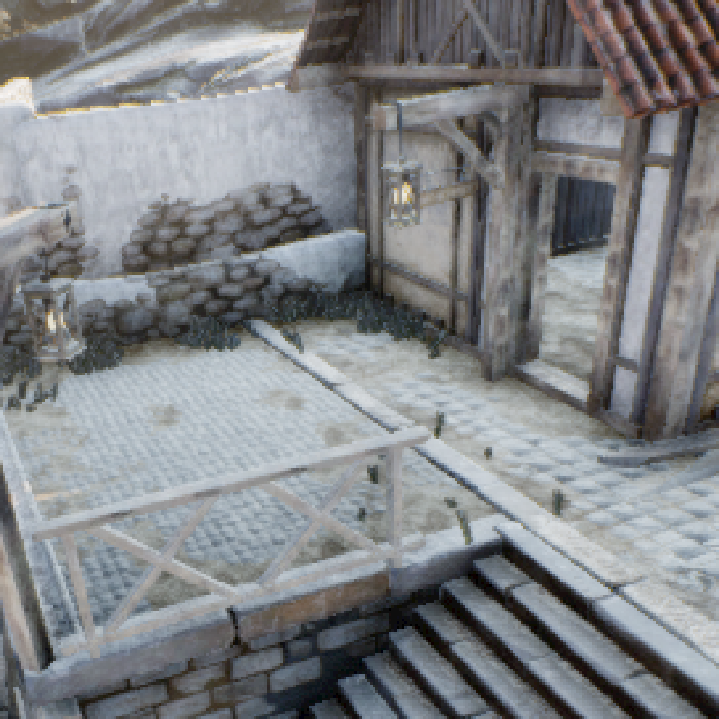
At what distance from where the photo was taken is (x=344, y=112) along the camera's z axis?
12.8m

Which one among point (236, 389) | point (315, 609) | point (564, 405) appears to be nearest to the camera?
point (315, 609)

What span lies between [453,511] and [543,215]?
3.62 metres

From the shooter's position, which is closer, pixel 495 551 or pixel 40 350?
pixel 40 350

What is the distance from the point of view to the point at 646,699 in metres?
5.68

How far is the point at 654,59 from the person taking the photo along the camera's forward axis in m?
7.36

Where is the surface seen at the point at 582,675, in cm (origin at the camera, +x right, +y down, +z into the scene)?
(157, 227, 615)

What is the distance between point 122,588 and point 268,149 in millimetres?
7613

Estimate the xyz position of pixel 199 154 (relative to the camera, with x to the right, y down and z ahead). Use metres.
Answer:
(-2.28, -2.71, 12.28)

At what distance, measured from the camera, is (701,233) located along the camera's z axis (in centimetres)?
794

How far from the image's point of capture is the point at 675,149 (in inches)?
315

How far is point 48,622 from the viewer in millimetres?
6210

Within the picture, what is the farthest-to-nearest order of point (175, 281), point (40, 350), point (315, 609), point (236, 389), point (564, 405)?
point (175, 281), point (236, 389), point (564, 405), point (315, 609), point (40, 350)

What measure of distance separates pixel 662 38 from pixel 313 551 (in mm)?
4545

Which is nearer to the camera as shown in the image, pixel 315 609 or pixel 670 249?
pixel 315 609

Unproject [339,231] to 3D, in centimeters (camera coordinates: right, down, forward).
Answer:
(-40, -175, 1330)

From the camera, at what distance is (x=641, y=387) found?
28.4ft

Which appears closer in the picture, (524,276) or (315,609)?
(315,609)

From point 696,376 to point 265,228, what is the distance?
654cm

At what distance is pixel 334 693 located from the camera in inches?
279

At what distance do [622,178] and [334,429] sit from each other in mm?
3402

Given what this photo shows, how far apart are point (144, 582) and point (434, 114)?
5298mm

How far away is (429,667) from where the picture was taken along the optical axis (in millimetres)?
6741
